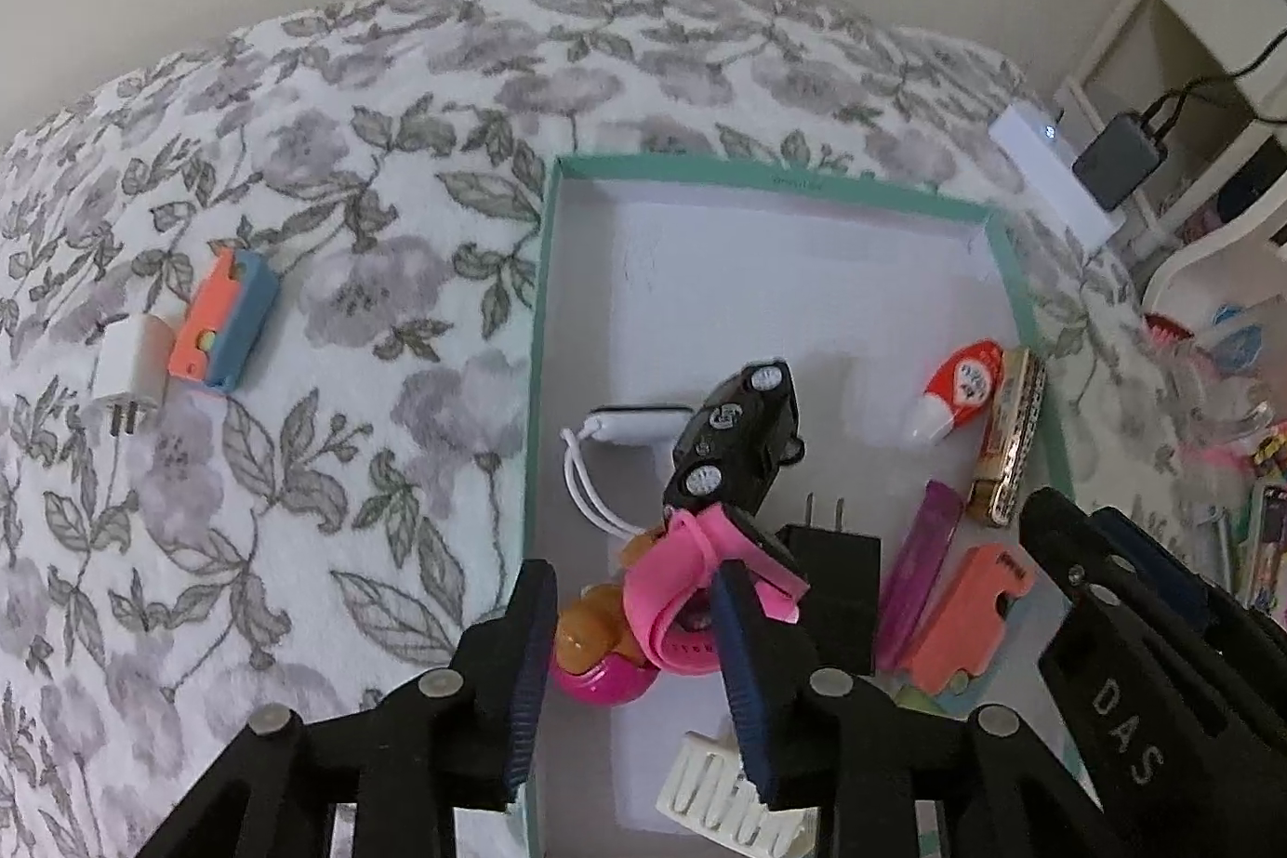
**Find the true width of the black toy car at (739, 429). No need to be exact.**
3 cm

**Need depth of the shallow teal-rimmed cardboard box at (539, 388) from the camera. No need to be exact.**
22 cm

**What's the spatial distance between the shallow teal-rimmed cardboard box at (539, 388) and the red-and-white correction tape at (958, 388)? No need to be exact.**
18 cm

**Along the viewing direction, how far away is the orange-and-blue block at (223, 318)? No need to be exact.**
21 cm

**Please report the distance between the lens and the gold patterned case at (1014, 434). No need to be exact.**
21 cm

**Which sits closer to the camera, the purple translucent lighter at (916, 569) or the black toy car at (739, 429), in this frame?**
The black toy car

